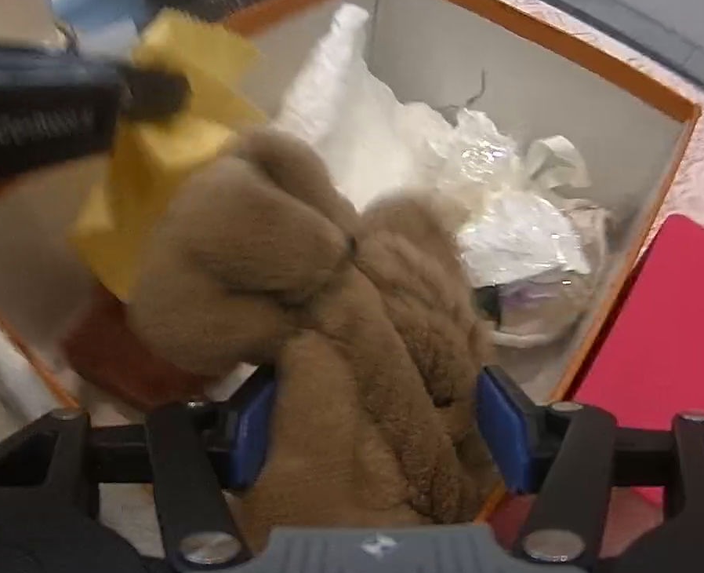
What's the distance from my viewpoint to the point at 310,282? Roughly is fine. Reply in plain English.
Estimated at 12 cm.
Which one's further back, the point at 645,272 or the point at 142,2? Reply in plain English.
The point at 142,2 is more distant.
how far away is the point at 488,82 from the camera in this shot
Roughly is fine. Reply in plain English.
Depth: 33 cm.
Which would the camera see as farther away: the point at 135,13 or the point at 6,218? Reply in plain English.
The point at 135,13, by depth.
